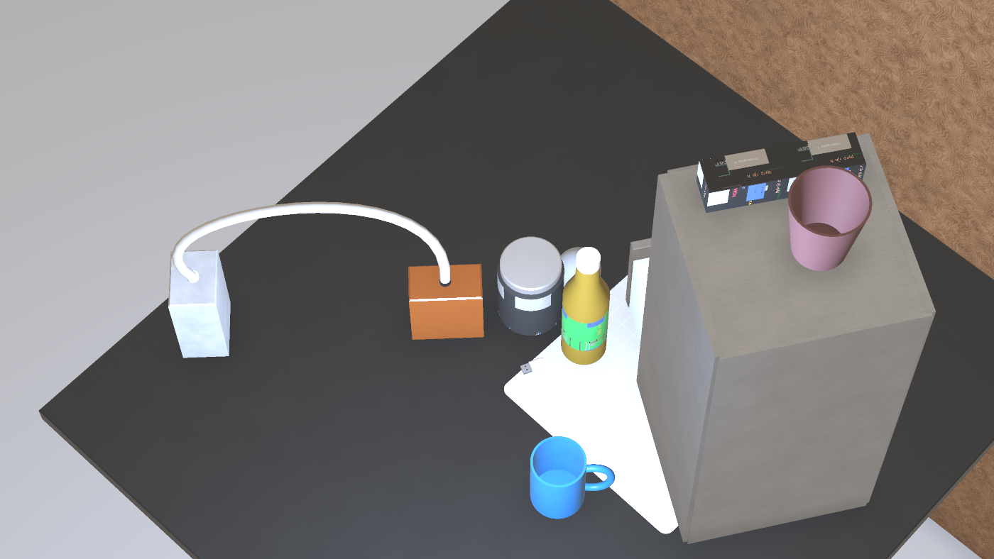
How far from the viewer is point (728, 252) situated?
91.48 inches

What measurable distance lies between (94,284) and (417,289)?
127.9 centimetres

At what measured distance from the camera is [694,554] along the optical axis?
105.95 inches

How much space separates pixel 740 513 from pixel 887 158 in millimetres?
611

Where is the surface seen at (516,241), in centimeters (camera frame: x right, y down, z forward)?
(2.5, -4.9, 277.4)

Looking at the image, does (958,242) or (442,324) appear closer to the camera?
(442,324)

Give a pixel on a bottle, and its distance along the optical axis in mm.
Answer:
[585, 311], 2700 mm

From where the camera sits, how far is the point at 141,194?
13.024 feet

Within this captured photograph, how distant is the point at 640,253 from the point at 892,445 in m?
0.410

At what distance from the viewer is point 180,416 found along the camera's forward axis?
109.96 inches

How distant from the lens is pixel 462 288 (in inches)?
108.63

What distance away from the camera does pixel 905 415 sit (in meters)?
2.784

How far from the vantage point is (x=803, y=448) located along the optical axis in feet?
8.256

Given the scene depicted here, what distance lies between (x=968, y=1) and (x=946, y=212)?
1.421 ft

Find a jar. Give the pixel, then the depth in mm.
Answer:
[530, 286], 2741 mm

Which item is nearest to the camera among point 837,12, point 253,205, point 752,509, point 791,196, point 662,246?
point 791,196

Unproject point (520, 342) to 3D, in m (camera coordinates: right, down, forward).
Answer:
(0.032, 0.084, 2.841)

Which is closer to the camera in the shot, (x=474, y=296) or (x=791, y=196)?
(x=791, y=196)

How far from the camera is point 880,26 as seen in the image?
2.776m
